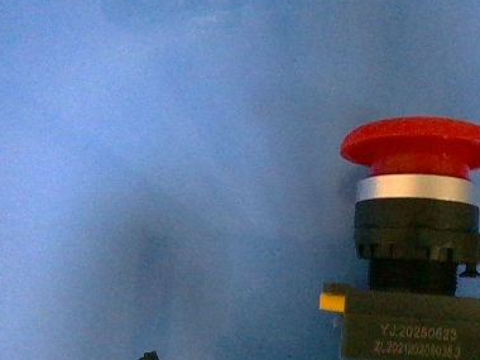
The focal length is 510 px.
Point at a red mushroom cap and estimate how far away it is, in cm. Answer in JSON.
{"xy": [421, 145], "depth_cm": 10.4}
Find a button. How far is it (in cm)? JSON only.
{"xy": [416, 311], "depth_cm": 10.2}
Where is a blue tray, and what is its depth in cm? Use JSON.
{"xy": [99, 197], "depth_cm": 13.9}
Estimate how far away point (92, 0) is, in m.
0.148
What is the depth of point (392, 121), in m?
0.104
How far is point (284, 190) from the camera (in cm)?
13.9
